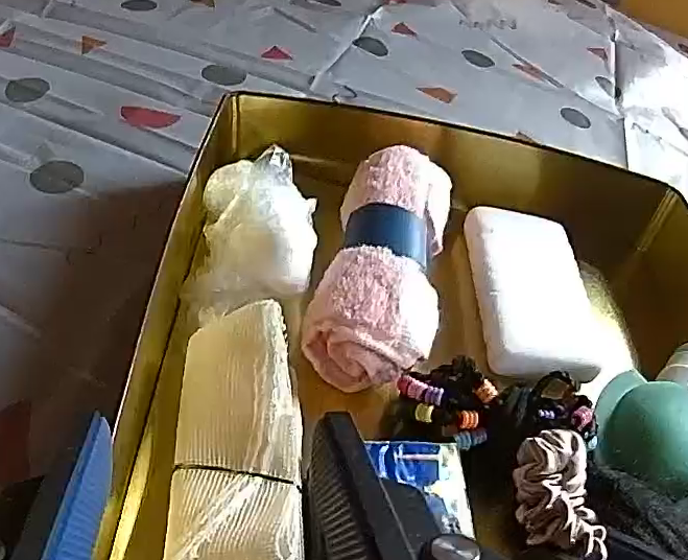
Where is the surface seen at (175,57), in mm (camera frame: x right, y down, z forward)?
(-116, -159, 428)

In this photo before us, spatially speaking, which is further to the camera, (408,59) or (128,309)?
(408,59)

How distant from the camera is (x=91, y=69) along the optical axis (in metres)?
0.397

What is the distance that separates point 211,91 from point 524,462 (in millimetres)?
308

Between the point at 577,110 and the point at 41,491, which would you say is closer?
the point at 41,491

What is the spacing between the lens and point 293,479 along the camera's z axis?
0.204 m

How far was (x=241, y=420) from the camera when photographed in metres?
0.210

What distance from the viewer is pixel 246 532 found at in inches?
7.14

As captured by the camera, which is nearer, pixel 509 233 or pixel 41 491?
pixel 41 491

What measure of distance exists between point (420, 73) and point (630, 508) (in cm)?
36.4

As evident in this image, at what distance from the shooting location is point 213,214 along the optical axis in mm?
275

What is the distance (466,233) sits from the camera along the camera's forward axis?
1.078 ft

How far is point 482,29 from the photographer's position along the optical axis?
57.0 centimetres

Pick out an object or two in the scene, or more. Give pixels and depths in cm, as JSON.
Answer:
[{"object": "pink towel roll", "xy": [382, 280], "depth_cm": 25.6}, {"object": "patterned tablecloth", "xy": [17, 155], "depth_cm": 32.1}, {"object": "cream cloth", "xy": [236, 468], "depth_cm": 20.3}, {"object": "white sponge", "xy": [528, 290], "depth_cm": 29.5}, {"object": "gold tray", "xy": [434, 129], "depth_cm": 33.5}]

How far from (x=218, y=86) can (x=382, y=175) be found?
0.558ft

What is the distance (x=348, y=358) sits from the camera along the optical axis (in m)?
0.255

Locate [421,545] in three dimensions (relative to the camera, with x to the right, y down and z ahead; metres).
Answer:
(0.012, 0.036, 0.083)

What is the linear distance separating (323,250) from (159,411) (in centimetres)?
12.0
